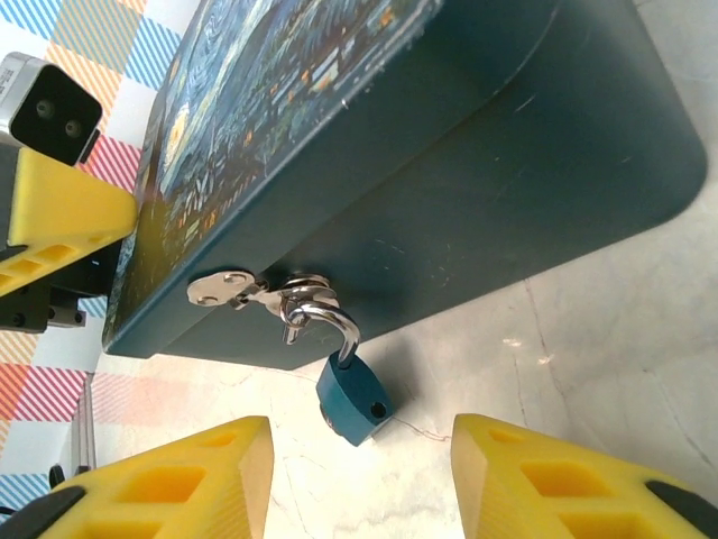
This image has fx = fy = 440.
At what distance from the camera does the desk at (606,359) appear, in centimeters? 9.3 centimeters
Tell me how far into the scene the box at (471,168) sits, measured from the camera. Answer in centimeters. 7.4 centimeters
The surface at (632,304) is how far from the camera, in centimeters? 9.2 centimeters
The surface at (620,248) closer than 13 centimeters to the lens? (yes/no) yes
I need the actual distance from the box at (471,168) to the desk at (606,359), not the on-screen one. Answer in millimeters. 53 millimeters
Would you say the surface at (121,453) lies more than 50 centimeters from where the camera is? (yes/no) no
